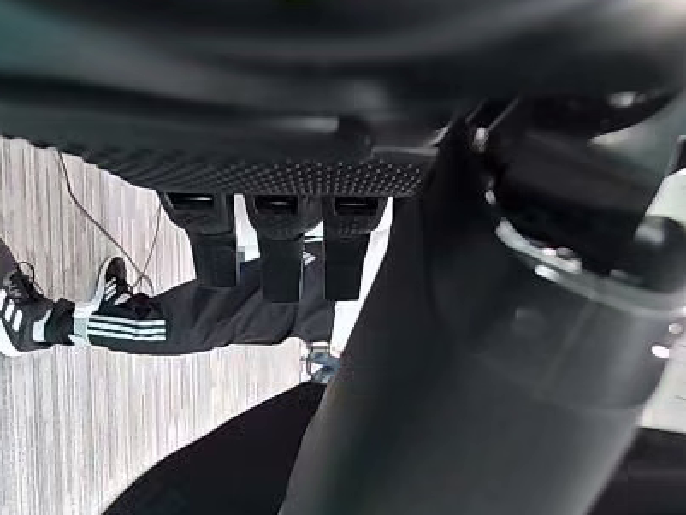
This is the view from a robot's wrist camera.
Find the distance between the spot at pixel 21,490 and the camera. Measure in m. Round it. Maybe 1.10m.
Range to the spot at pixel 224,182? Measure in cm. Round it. About 8cm from the camera.
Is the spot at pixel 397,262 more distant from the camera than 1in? yes
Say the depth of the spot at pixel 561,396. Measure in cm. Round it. Approximately 6cm.
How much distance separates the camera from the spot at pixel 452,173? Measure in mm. Maybe 60mm.
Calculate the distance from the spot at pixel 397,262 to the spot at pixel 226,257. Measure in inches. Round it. About 4in, straight-line.
